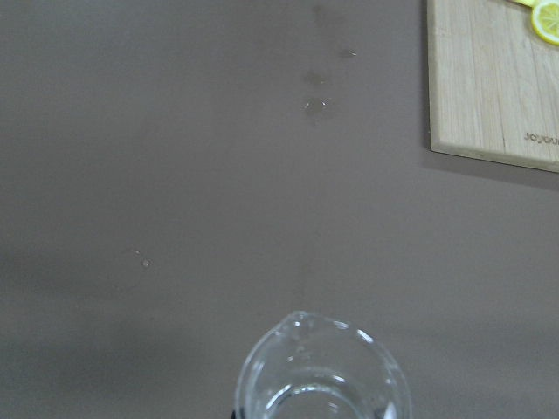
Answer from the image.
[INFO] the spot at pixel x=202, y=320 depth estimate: 30.0 centimetres
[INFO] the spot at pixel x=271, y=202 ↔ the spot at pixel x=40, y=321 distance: 19.4 centimetres
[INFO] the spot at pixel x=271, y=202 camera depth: 34.7 centimetres
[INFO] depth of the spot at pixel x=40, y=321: 28.9 centimetres
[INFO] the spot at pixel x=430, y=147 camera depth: 38.7 centimetres
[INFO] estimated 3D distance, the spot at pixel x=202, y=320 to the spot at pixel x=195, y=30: 29.6 centimetres
